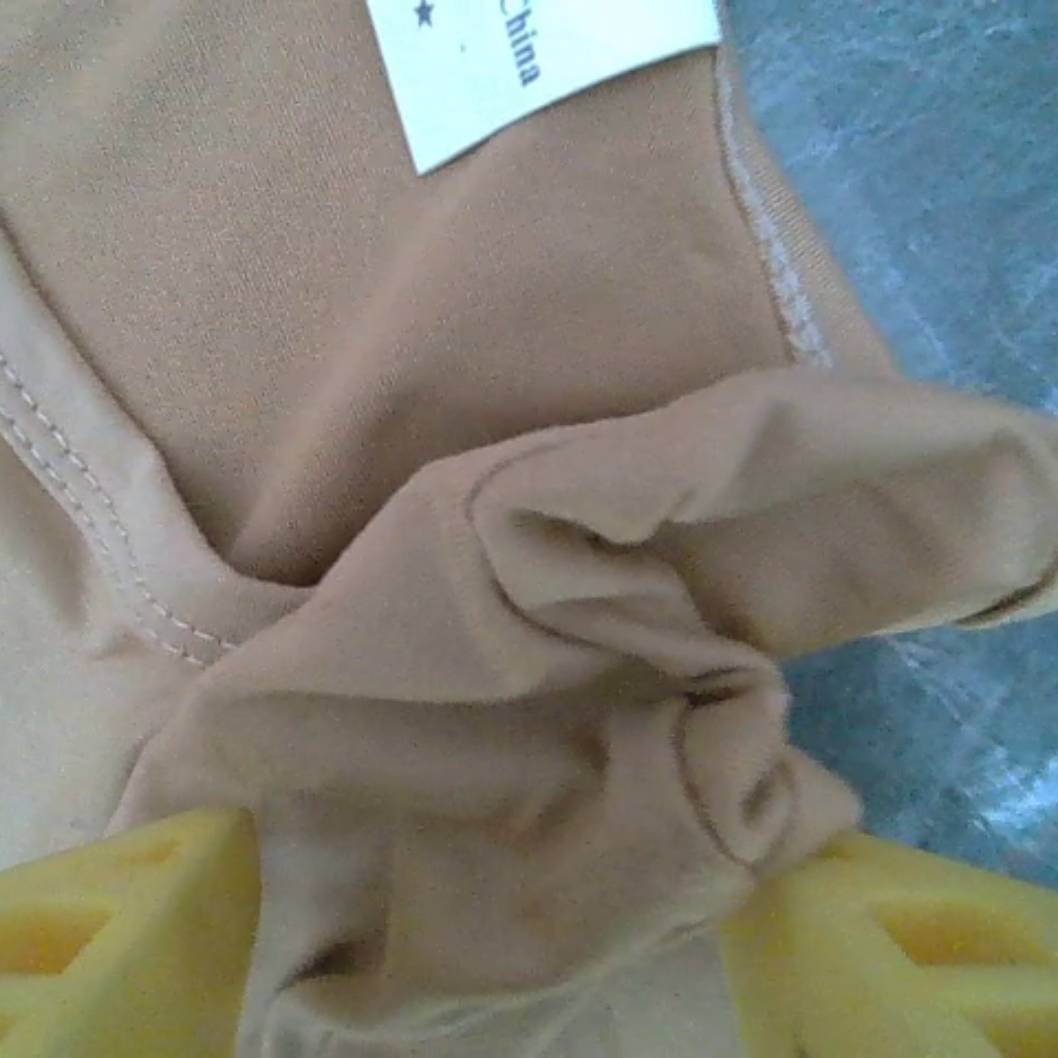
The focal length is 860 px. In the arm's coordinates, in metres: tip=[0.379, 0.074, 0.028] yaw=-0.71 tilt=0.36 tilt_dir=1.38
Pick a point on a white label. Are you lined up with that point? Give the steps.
White label: at (538, 67)
Going straight down, the gripper lands at: (484, 845)
Offset right in the image ≈ 0.005 m
Offset up in the image ≈ 0.082 m
Image right, in the arm's axes = (cos(yaw), sin(yaw)) = (cos(-0.71), sin(-0.71)) = (0.758, -0.652)
Image up, in the arm's axes = (-sin(yaw), cos(yaw)) = (0.652, 0.758)
Move = offset right × image right + offset up × image up = 0.005 × (0.758, -0.652) + 0.082 × (0.652, 0.758) = (0.057, 0.059) m
New position = tip + move = (0.379, 0.074) + (0.057, 0.059) = (0.436, 0.133) m
Length of the move = √(0.057² + 0.059²) = 0.082 m
Lined up (within 0.02 m)? 0.082 ≥ 0.02, so no
